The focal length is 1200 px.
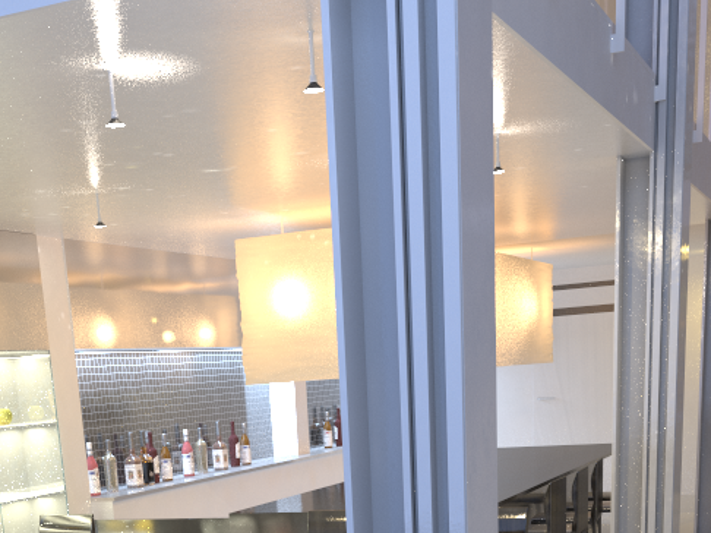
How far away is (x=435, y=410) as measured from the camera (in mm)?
1545

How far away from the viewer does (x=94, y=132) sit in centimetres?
253

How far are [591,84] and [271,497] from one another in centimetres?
291

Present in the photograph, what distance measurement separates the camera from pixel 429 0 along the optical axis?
5.18 feet

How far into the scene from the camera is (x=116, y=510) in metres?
4.01

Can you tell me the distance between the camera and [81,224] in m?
3.81

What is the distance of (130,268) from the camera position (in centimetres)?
445

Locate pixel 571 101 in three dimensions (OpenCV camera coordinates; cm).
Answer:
(41, -28, 262)

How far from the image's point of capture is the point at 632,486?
10.9 feet

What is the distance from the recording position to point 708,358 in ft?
16.6

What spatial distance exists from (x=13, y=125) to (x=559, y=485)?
204cm

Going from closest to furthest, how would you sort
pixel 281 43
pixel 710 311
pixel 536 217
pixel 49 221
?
pixel 281 43 → pixel 49 221 → pixel 536 217 → pixel 710 311

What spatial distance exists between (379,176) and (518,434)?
5.74 metres

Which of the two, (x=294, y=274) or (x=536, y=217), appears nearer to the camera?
(x=294, y=274)

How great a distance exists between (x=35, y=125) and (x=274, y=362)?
5.09 ft

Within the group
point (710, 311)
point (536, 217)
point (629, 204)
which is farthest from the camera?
point (710, 311)

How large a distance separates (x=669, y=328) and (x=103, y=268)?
6.32 ft

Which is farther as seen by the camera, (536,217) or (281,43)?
(536,217)

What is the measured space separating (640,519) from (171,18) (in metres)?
2.02

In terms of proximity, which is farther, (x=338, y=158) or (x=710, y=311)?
(x=710, y=311)

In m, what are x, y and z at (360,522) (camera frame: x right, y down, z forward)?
(0.01, 0.31, 1.57)

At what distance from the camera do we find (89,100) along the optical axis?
89.2 inches

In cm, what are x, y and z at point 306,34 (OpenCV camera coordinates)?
(-7, -30, 198)
